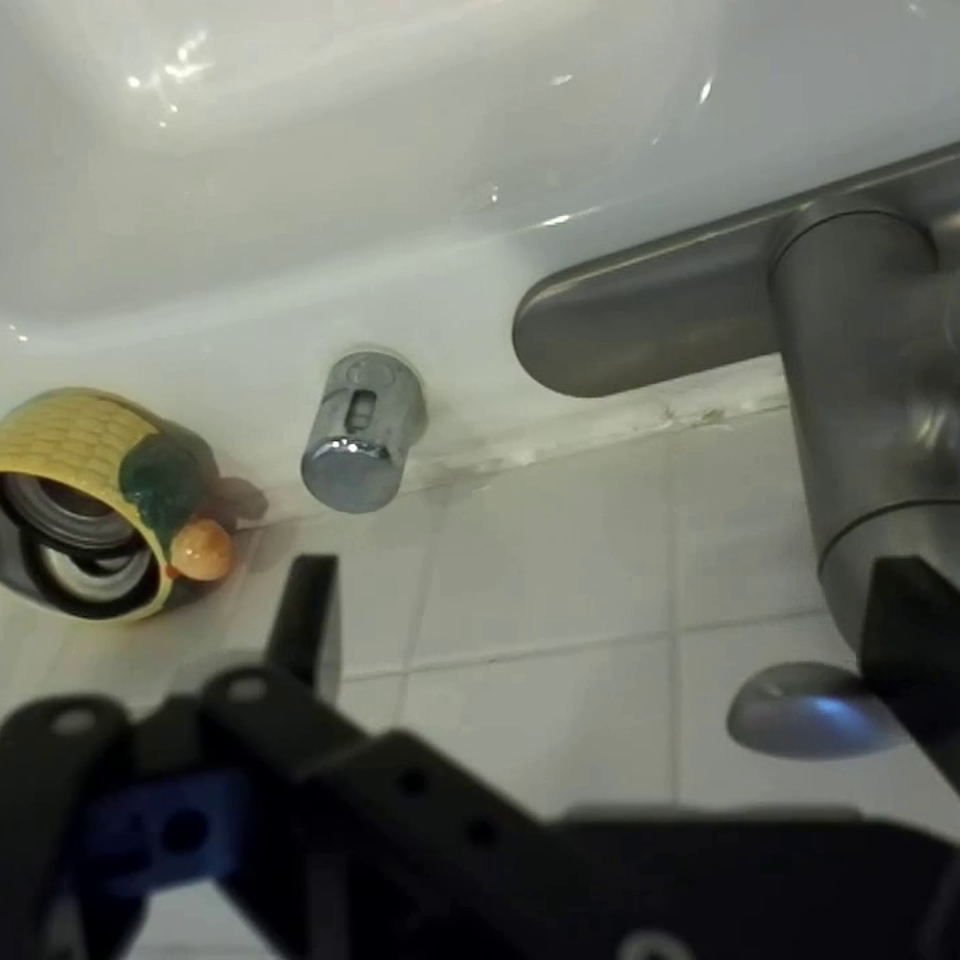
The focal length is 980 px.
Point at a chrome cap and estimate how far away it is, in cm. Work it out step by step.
Pixel: (362, 432)
Endpoints: (315, 416), (413, 447)
Span in pixels = sqrt((413 - 315)^2 + (447 - 416)^2) = 103 px
True span ≈ 4.2 cm
Distance from the camera = focal length * true span / span in pixels = 980 * 4.2 / 103 = 40.0 cm
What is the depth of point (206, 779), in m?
0.11
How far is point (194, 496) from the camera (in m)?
0.47
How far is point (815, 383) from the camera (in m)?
0.28
